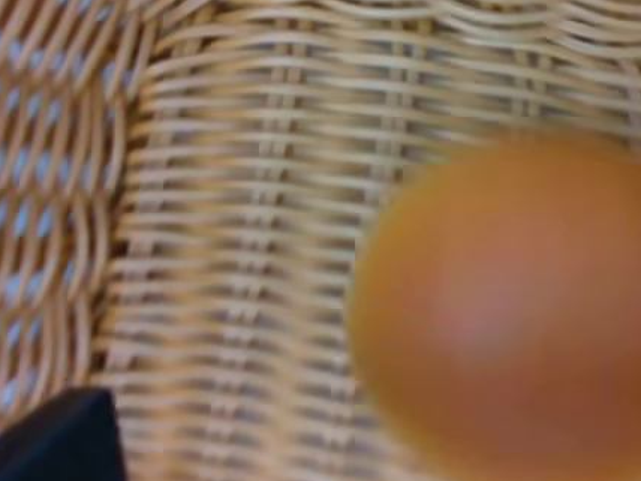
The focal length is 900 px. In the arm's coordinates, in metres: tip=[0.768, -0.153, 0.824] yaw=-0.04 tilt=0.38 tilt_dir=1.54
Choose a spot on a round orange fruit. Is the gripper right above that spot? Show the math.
Round orange fruit: pixel (545, 327)
Going straight down, the gripper lands at: (477, 376)
Error right in the image ≈ 0.012 m
Error up in the image ≈ 0.008 m
Image right, in the arm's axes = (cos(yaw), sin(yaw)) = (cos(-0.04), sin(-0.04)) = (0.999, -0.040)
Image up, in the arm's axes = (-sin(yaw), cos(yaw)) = (0.040, 0.999)
Move = error right * image right + error up * image up = 0.012 * (0.999, -0.040) + 0.008 * (0.040, 0.999) = (0.012, 0.008) m
New position = tip + move = (0.768, -0.153) + (0.012, 0.008) = (0.780, -0.145) m
Length of the move = sqrt(0.012^2 + 0.008^2) = 0.014 m
Lined up (within 0.02 m)? 0.014 < 0.02, so yes
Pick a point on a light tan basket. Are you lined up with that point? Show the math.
Light tan basket: pixel (232, 27)
Going straight down, the gripper lands at: (477, 376)
Error right in the image ≈ -0.050 m
Error up in the image ≈ 0.066 m
Image right, in the arm's axes = (cos(yaw), sin(yaw)) = (cos(-0.04), sin(-0.04)) = (0.999, -0.040)
Image up, in the arm's axes = (-sin(yaw), cos(yaw)) = (0.040, 0.999)
Move = error right * image right + error up * image up = -0.050 * (0.999, -0.040) + 0.066 * (0.040, 0.999) = (-0.047, 0.068) m
New position = tip + move = (0.768, -0.153) + (-0.047, 0.068) = (0.721, -0.085) m
Length of the move = sqrt((-0.047)^2 + 0.068^2) = 0.083 m
Lined up (within 0.02 m)? 0.083 >= 0.02, so no
